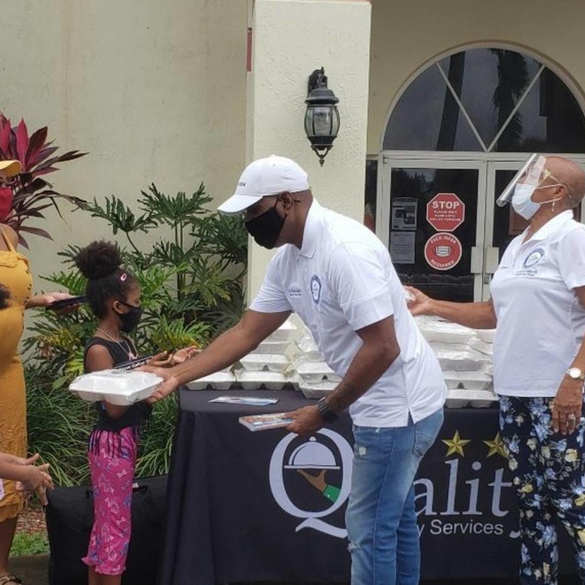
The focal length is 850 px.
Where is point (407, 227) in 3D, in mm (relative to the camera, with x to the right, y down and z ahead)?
(1180, -667, 8728)

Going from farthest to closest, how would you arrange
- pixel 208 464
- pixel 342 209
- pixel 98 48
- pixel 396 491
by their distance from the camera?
pixel 98 48, pixel 342 209, pixel 208 464, pixel 396 491

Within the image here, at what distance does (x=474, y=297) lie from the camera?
8.81m

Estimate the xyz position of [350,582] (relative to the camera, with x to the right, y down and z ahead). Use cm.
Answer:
(26, 131, 385)

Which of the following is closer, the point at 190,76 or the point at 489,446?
the point at 489,446

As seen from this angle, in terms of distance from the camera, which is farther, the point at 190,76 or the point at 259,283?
the point at 190,76

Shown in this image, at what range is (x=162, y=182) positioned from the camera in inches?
309

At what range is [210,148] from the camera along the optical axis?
7.87 m

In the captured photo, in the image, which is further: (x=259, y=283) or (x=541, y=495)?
(x=259, y=283)

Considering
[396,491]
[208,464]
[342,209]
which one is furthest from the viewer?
[342,209]

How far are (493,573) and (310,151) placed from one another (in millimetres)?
3450

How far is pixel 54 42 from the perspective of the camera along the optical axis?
7675 millimetres

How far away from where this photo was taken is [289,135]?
6.28 metres

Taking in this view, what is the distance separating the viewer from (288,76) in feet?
20.4

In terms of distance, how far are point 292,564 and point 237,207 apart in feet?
5.58

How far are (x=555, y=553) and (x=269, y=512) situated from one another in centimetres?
120

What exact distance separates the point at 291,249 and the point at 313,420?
619 millimetres

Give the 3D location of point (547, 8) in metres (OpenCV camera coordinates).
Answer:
(2.54, -2.83, 8.45)

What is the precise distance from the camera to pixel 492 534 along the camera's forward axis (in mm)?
3765

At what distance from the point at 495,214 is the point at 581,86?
1.54m

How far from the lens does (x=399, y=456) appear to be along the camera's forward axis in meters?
2.98

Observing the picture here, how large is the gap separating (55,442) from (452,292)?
4.63m

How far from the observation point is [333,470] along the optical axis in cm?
366
